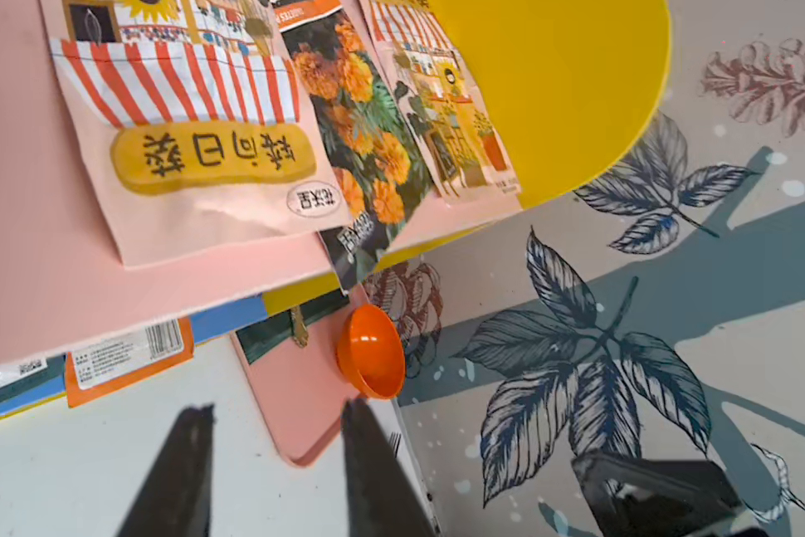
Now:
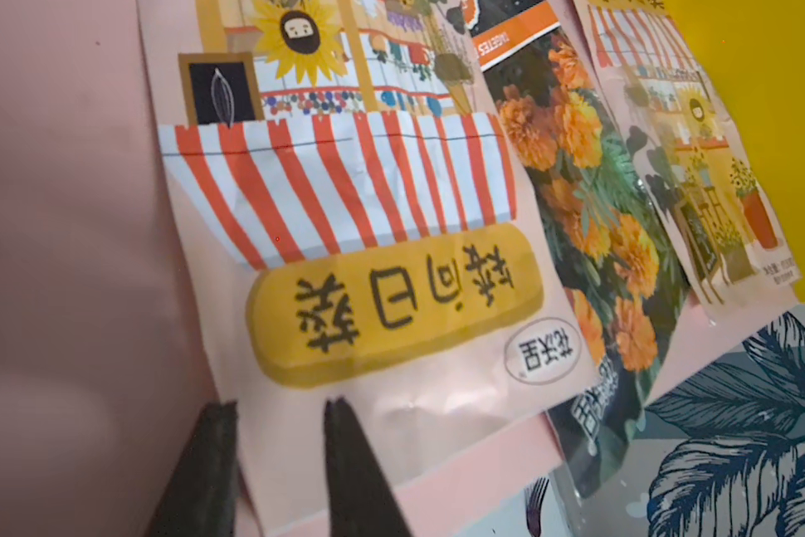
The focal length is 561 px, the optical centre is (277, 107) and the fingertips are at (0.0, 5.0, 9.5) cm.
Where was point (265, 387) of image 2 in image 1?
[122, 192]
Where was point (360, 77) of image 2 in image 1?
[188, 22]
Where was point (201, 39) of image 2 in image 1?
out of view
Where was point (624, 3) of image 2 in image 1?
[397, 1]
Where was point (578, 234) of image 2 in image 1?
[349, 138]
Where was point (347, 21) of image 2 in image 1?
out of view
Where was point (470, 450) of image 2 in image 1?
[259, 241]
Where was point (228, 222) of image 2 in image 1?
[97, 100]
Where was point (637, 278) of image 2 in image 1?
[392, 170]
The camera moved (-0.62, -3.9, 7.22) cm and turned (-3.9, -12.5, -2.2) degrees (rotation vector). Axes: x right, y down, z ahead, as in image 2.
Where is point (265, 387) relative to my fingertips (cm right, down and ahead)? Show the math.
In image 1: (122, 192)
Lens distortion: small
With the camera's turn undone = (122, 192) rotated by (3.9, 12.5, 2.2) degrees = (247, 147)
Parallax in y = 147 - 387 = -240 px
Pixels from centre = 147 - 107 = 40 px
Depth = (focal length · move down - pixels from centre · move ahead) / parallax = (561 · (-3.9) - 40 · 7.22) / (-240) = (-2187.9 - 288.8) / (-240) = -2476.7 / (-240) = 10.3 cm
Right of the camera ≈ -0.2 cm
Down from the camera ≈ 4.8 cm
Offset = (right, down, depth) - fingertips = (-0.2, 4.8, 10.3) - (0.0, 5.0, 9.5) = (-0.2, -0.2, 0.8) cm
Would closing now pinch that exact spot? maybe
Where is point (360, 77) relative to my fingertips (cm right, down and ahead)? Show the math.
In image 1: (188, 22)
Lens distortion: small
With the camera's turn undone = (188, 22) rotated by (3.9, 12.5, 2.2) degrees = (315, -18)
Parallax in y = -18 - 77 = -95 px
Pixels from centre = -18 - 107 = -125 px
Depth = (focal length · move down - pixels from centre · move ahead) / parallax = (561 · (-3.9) - (-125) · 7.22) / (-95) = (-2187.9 - (-902.5)) / (-95) = -1285.4 / (-95) = 13.5 cm
Right of the camera = (x - centre x) · depth / focal length = (360 - 277) · 13.5 / 561 = 2.0 cm
Down from the camera = (y - centre y) · depth / focal length = (77 - 107) · 13.5 / 561 = -0.7 cm
Offset = (right, down, depth) - fingertips = (2.0, -0.7, 13.5) - (0.0, 5.0, 9.5) = (2.0, -5.7, 4.0) cm
Would closing now pinch that exact spot? no
